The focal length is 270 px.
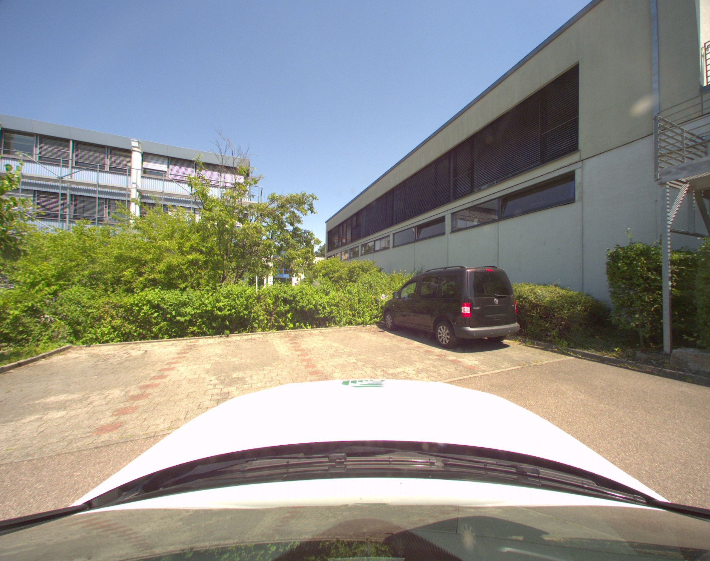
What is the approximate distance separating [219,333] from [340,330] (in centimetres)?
354

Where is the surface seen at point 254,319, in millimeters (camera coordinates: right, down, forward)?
(-3226, 1225, 8083)

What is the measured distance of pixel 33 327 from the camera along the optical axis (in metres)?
6.28

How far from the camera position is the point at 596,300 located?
6.35 m

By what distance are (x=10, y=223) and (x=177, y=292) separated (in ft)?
10.9

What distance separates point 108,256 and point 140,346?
4085 mm

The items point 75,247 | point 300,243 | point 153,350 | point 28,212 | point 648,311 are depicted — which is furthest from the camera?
point 300,243

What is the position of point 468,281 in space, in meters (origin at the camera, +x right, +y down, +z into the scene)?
(2.35, 0.06, 5.76)

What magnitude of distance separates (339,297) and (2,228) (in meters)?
7.12

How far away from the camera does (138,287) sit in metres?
7.52

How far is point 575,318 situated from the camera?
5911 millimetres

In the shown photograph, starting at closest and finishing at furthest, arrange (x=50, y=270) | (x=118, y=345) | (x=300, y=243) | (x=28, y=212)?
(x=28, y=212), (x=118, y=345), (x=50, y=270), (x=300, y=243)

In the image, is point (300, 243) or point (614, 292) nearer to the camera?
point (614, 292)

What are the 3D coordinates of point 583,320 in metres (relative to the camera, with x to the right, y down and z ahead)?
(5.04, 0.93, 6.01)

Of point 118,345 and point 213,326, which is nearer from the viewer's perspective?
point 118,345

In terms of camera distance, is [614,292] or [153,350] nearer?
[614,292]

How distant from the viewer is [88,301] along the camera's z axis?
6650 mm

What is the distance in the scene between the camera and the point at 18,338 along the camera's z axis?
635cm

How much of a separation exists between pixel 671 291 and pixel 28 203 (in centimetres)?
1130

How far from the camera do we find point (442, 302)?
6190 mm

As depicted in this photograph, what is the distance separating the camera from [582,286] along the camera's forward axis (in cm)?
777

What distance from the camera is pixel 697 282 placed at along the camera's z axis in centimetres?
424

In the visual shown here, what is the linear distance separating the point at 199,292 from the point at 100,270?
2.68m
